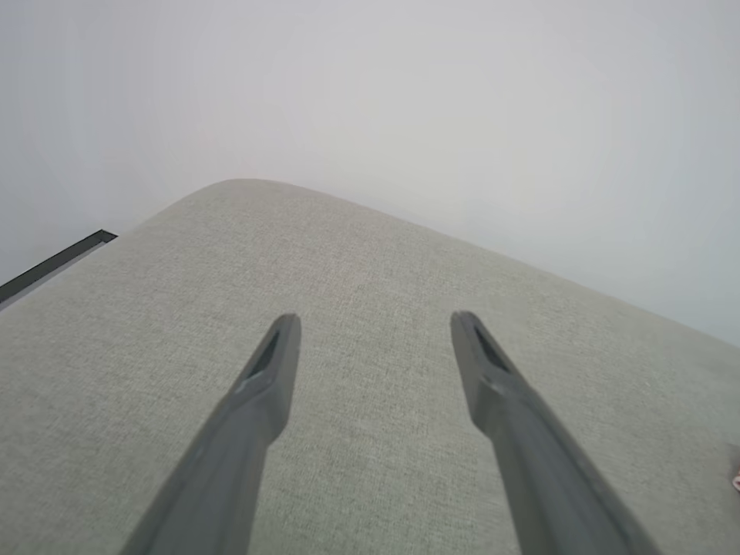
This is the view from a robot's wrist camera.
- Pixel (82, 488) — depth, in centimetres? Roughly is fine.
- Its depth is about 16 centimetres.
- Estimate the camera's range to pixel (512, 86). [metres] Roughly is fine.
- Estimated at 0.48 metres.
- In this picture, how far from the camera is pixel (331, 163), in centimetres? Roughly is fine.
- Roughly 58 centimetres.
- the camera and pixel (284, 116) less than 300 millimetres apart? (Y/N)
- N.
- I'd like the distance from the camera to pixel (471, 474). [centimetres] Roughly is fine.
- 21 centimetres, roughly.
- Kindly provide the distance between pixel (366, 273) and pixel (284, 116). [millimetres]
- Somewhere around 347 millimetres.
